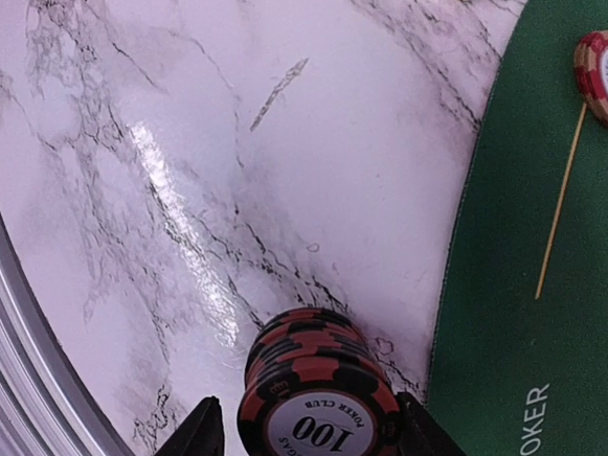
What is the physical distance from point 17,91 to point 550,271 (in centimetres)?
21.7

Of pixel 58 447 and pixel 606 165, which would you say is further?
pixel 58 447

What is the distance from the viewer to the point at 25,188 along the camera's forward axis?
112mm

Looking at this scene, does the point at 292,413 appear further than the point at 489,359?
No

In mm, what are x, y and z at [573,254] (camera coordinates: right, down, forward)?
(98, 9, 106)

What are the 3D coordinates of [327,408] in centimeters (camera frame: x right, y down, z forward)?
(0.5, 4.2, 7.7)

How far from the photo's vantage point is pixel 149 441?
12.0 cm

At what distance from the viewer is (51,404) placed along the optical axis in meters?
0.123

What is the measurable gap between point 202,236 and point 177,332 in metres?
0.035

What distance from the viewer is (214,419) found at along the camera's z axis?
84 millimetres

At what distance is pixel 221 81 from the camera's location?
10.6cm

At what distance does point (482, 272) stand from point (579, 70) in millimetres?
83

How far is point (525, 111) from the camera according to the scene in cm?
10.2

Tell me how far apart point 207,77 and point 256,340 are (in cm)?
8.5

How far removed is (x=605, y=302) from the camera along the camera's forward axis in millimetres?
107

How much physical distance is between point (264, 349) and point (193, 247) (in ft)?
0.131

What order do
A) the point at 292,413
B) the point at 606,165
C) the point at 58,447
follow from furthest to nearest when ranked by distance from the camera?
the point at 58,447, the point at 606,165, the point at 292,413

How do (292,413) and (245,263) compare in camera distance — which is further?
(245,263)

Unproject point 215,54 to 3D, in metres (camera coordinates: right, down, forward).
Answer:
(-0.029, -0.056, 0.105)

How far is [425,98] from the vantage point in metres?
0.105

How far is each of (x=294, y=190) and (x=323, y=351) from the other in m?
0.049

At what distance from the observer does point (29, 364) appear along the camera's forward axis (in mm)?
122

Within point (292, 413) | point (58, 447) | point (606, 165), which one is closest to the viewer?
point (292, 413)
